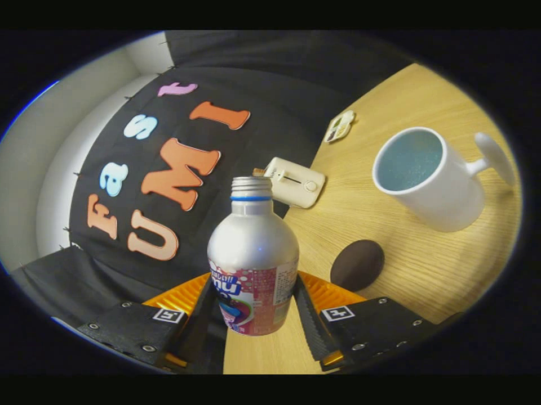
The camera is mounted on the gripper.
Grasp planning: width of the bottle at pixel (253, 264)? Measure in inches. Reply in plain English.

The bottle at pixel (253, 264) is roughly 2.2 inches across.

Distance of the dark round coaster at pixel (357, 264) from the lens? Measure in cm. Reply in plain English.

The dark round coaster at pixel (357, 264) lies at roughly 21.1 centimetres from the camera.

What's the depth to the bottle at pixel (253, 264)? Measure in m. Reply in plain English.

The camera sees the bottle at pixel (253, 264) at a depth of 0.099 metres.

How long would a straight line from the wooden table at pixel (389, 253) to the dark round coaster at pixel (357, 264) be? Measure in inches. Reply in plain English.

From the wooden table at pixel (389, 253) to the dark round coaster at pixel (357, 264) it is 2.2 inches.

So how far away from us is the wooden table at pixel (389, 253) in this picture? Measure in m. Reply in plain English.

The estimated depth of the wooden table at pixel (389, 253) from the camera is 0.163 metres.

